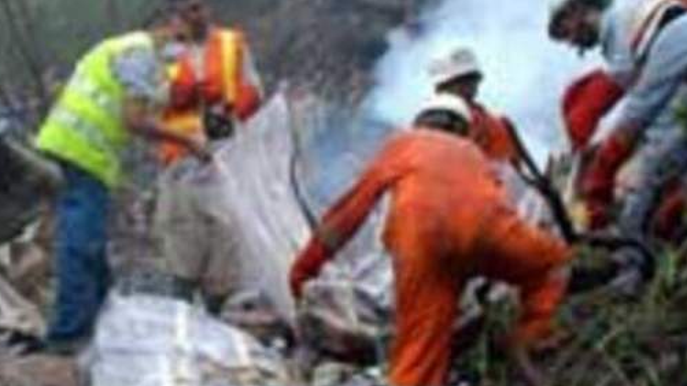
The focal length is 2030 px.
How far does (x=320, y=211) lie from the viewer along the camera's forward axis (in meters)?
8.66

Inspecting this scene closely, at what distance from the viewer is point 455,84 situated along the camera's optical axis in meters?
6.98

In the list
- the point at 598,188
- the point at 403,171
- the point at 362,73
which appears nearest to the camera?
the point at 403,171

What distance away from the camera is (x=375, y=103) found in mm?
14582

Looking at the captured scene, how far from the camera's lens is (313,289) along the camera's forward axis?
7.48m

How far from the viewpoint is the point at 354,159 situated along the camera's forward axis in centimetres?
1066

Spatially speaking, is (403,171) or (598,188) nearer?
(403,171)

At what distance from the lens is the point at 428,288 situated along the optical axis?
6031 mm

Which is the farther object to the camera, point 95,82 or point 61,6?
point 61,6

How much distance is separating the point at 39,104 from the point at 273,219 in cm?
764

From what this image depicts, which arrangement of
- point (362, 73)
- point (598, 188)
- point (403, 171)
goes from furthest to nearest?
point (362, 73) → point (598, 188) → point (403, 171)

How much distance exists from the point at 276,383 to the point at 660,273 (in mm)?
1394

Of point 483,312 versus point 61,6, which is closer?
point 483,312

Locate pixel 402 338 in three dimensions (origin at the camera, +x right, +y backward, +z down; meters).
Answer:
(0.17, -6.06, 0.43)

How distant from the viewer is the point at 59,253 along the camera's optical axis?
7.69 metres

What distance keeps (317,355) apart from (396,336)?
1228 mm

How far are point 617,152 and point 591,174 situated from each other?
29 centimetres

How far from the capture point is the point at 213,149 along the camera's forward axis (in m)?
8.05

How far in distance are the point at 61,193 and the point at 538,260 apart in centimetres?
157

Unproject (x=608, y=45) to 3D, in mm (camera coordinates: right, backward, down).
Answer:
(951, -7384, -531)

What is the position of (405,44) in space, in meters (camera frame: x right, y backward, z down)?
(0.48, -15.83, -1.16)

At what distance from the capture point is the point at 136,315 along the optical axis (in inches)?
277

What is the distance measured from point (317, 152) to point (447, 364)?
16.2ft
